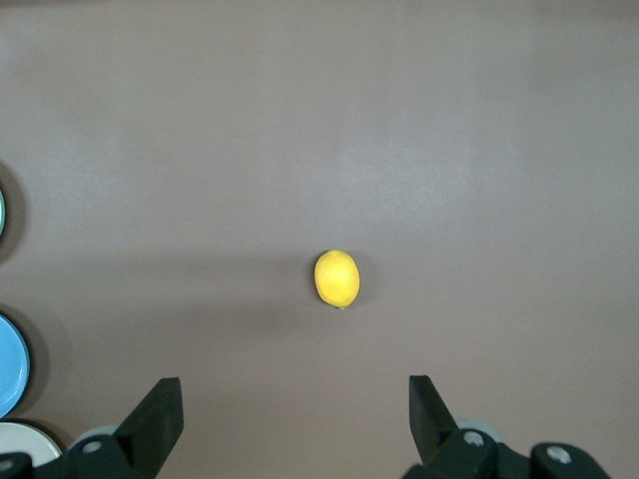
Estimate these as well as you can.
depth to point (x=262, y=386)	62.0 cm
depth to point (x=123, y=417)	62.1 cm
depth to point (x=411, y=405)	14.5 cm
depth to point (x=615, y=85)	57.4 cm
